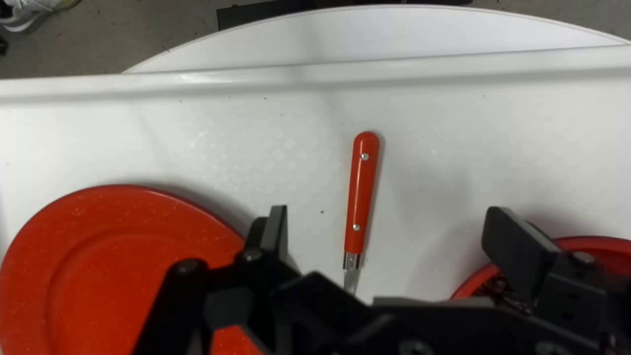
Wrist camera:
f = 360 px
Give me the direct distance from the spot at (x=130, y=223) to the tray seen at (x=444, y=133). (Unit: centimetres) 23.5
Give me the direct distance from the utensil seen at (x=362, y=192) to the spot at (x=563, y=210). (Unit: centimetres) 13.8
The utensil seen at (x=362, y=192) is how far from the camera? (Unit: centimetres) 25.4
